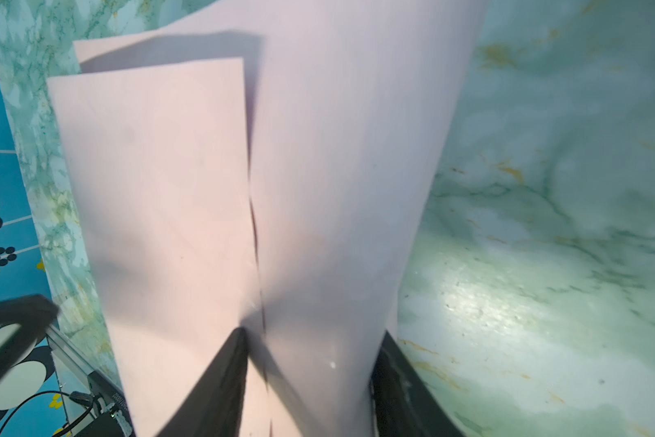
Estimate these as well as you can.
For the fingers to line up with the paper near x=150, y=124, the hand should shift five centimetres left.
